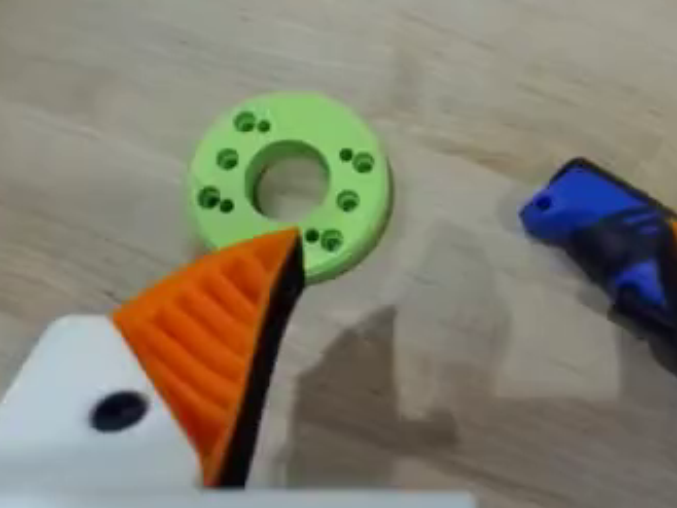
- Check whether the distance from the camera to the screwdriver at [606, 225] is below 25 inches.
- Yes
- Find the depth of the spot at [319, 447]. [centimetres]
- 33.4 centimetres
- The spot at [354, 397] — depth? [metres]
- 0.337 metres
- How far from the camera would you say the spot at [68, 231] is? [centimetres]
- 36.8 centimetres
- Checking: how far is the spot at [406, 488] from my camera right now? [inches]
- 12.9 inches
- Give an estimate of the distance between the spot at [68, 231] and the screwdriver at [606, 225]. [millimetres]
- 242 millimetres
